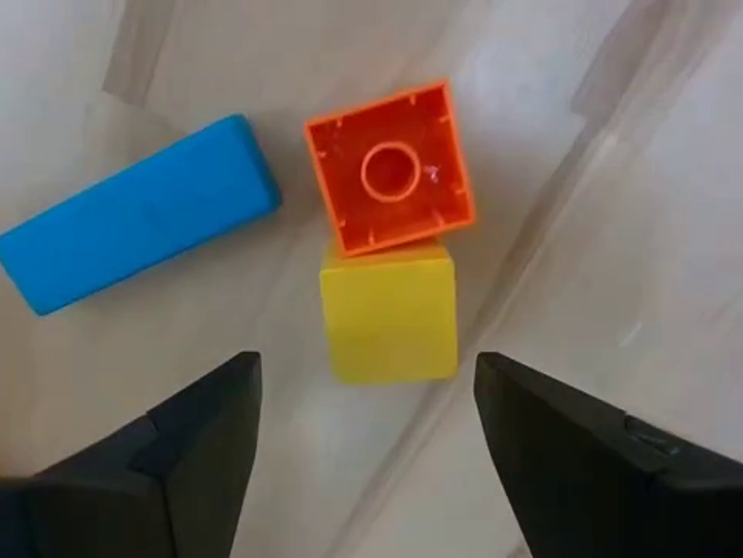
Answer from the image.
**Question:** Which direction, right or left, should a viewer glance to move from the longer smooth blue bar over to the orange cube at (384,144) in this picture?
A) left B) right
**Answer:** B) right

**Question:** If the goal is to get the longer smooth blue bar farther from the photo's vertical midline, should I tap its left or right side?
A) left B) right
**Answer:** B) right

**Question:** Scanning this photo from top to bottom, which of the longer smooth blue bar or the yellow cube at (387,289) do you reach last?
A) the longer smooth blue bar B) the yellow cube
**Answer:** B) the yellow cube

